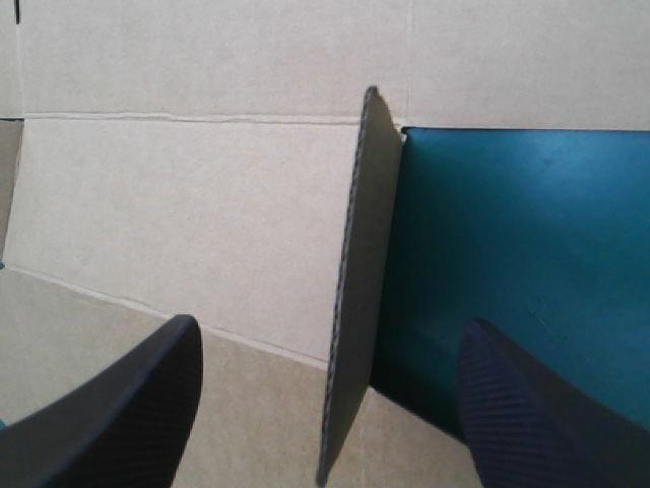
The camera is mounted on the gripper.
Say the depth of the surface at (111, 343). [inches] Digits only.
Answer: 12.5
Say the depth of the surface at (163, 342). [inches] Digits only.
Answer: 4.0
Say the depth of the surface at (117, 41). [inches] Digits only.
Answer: 11.4
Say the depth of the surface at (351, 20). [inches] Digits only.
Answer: 8.1
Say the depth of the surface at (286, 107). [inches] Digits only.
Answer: 9.1
